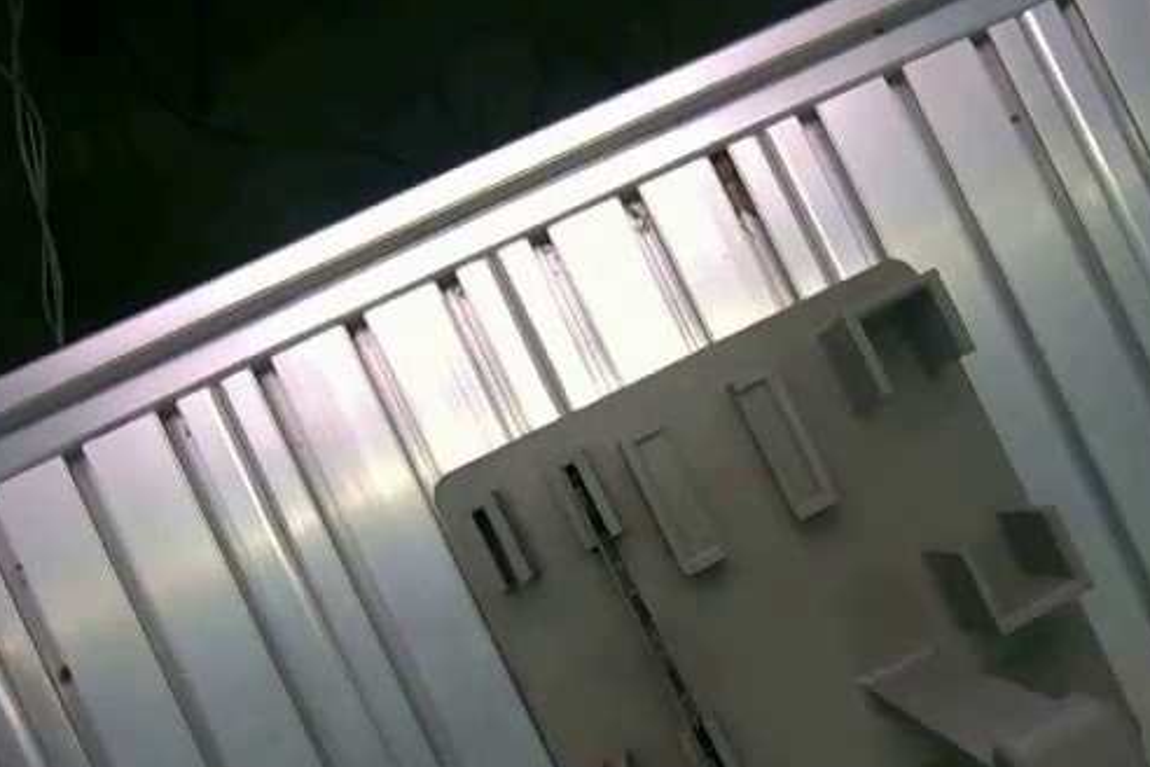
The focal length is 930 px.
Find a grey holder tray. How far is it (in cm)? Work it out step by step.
Position in the image: (807, 496)
Edge pixels: (545, 740), (1027, 502)
Apparent span = sqrt((1027 - 545)^2 + (740 - 502)^2) = 538 px
True span: about 20.7 cm
Depth = focal length * true span / apparent span = 930 * 20.7 / 538 = 35.8 cm
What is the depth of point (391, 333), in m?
0.362
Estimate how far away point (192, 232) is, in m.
1.159
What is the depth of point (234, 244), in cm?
115.8
